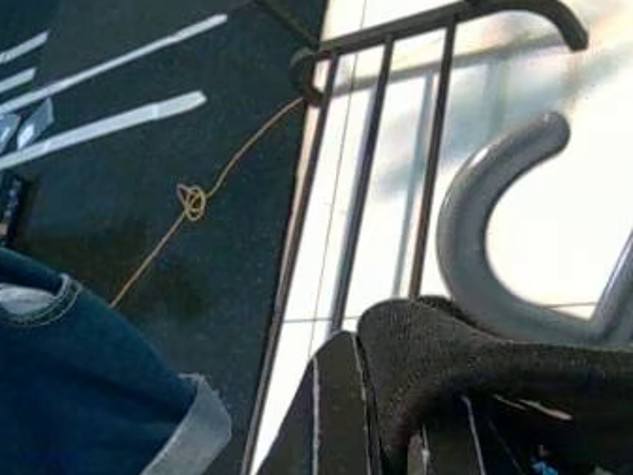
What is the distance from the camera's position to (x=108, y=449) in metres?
0.411

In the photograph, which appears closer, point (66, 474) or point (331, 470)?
point (331, 470)

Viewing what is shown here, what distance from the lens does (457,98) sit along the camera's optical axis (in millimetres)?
1194

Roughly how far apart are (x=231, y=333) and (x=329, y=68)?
490mm

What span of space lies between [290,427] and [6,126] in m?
2.219

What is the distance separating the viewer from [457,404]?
7.4cm

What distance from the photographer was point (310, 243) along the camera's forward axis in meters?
1.250

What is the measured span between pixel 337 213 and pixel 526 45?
391 millimetres

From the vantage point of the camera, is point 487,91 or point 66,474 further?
point 487,91

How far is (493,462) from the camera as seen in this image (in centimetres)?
7.1

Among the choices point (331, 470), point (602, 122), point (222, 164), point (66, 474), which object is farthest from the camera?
point (222, 164)

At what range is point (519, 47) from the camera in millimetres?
1169

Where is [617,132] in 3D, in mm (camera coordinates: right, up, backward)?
(399, 140, -1008)

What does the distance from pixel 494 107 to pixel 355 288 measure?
342 millimetres

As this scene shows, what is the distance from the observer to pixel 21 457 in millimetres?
399

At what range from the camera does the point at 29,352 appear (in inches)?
14.93

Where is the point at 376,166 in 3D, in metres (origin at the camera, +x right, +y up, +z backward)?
(0.097, 0.115, -1.236)

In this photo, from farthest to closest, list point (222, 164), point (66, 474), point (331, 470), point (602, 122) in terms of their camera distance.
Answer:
point (222, 164) → point (602, 122) → point (66, 474) → point (331, 470)

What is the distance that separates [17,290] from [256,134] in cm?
107.4

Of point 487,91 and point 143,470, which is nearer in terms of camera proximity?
point 143,470

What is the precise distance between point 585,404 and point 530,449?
12mm

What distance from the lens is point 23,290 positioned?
37.2 cm

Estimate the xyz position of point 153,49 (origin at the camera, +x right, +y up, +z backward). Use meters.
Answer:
(-0.381, 0.437, -1.782)
